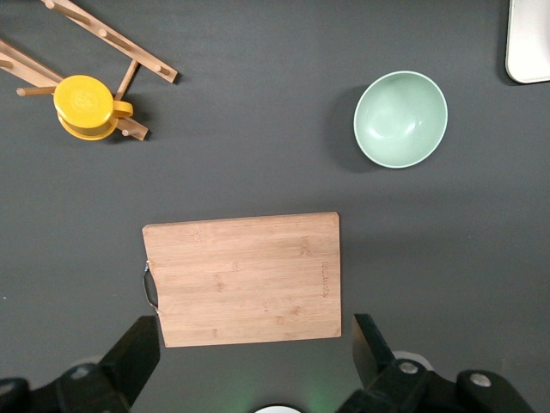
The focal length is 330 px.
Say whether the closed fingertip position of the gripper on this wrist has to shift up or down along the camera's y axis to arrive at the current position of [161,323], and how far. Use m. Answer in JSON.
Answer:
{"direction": "down", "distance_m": 0.146}

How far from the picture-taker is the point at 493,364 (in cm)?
64.5

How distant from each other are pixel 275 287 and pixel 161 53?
419 millimetres

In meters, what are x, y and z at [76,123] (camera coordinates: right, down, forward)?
(-0.252, -0.109, 0.415)

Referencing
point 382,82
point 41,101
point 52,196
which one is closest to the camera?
point 382,82

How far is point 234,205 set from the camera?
561mm

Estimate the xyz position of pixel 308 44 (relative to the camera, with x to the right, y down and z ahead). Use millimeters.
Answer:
(46, -248, 496)

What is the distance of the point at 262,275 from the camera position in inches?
22.86

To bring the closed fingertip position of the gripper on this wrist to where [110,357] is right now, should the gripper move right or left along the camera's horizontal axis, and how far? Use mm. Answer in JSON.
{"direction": "left", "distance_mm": 48}

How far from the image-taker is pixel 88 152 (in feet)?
1.76

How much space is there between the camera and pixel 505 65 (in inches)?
19.84

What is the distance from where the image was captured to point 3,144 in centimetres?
53.2

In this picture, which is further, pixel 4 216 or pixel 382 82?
pixel 4 216

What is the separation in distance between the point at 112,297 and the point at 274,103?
1.473 ft

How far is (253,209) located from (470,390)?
18.96 inches

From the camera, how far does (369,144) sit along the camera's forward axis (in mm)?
517

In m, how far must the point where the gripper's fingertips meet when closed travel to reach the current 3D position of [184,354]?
0.55

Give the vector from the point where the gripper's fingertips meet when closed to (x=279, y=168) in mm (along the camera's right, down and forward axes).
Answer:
(14, -131, 381)

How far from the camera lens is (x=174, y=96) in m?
0.52

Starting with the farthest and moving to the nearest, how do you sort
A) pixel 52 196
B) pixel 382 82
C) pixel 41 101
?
pixel 52 196 → pixel 41 101 → pixel 382 82

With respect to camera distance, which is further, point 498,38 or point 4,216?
point 4,216

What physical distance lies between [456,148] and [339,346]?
41.1cm

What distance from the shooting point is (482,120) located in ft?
1.72

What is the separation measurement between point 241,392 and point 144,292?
279 millimetres

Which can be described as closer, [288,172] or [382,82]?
[382,82]

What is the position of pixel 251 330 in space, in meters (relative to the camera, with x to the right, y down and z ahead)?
(-0.048, 0.221, 0.610)

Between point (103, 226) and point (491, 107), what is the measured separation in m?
0.67
